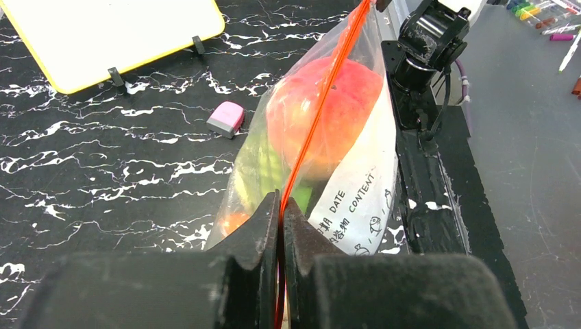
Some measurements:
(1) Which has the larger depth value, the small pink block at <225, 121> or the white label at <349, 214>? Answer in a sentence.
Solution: Between the small pink block at <225, 121> and the white label at <349, 214>, the greater distance from the camera belongs to the small pink block.
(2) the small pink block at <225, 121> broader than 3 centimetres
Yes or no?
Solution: Yes
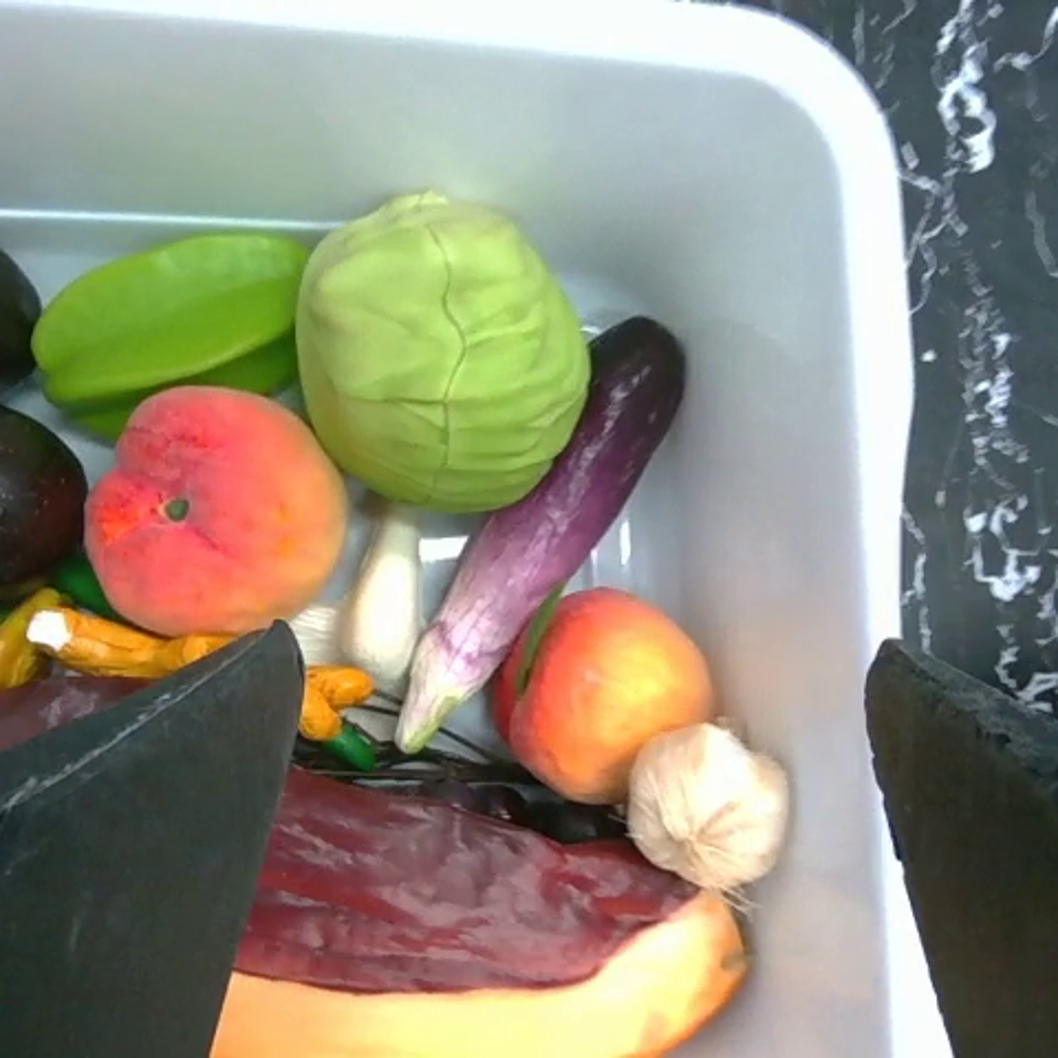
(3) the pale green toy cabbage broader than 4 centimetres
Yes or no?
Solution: Yes
